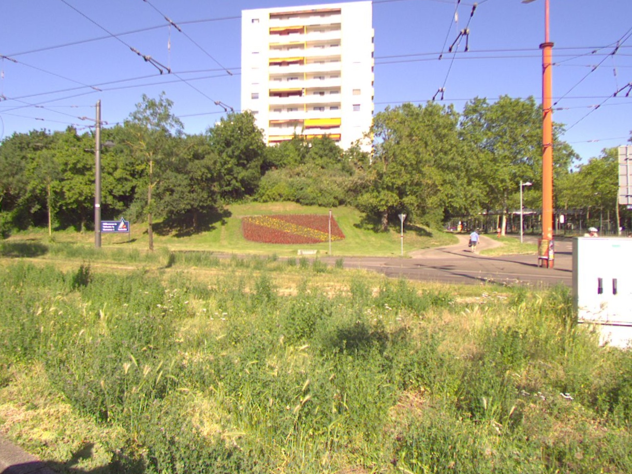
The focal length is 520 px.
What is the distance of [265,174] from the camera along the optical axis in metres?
56.9

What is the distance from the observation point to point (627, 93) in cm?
1535

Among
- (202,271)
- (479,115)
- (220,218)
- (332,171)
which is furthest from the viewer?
(479,115)

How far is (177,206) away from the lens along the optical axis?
4203 cm

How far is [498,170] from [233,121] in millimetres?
37340

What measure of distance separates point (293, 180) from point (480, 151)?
110 ft

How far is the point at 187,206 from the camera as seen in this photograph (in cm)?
4236

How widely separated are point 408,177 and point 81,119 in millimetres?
31946

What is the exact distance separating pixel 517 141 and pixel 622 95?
201 ft

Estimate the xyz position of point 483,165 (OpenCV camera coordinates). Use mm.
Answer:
(22639, -9512, 72395)

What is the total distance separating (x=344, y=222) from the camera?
50268 millimetres

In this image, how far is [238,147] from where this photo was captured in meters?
51.3

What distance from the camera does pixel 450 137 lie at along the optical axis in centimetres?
7454

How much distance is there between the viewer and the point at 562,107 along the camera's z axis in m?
24.3

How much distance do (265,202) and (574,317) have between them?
47.9 metres

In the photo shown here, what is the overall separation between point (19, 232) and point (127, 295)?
6438cm

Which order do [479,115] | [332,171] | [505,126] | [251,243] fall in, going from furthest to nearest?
[479,115], [505,126], [332,171], [251,243]

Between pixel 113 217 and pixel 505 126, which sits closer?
pixel 113 217

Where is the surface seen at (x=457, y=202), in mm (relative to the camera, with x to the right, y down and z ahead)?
(18177, -4355, 68475)

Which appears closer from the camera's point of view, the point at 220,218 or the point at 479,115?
the point at 220,218

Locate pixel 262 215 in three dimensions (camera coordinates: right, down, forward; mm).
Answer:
(-5456, -2173, 51302)

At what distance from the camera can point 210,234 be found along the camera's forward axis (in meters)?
46.6

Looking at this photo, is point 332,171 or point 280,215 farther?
point 332,171
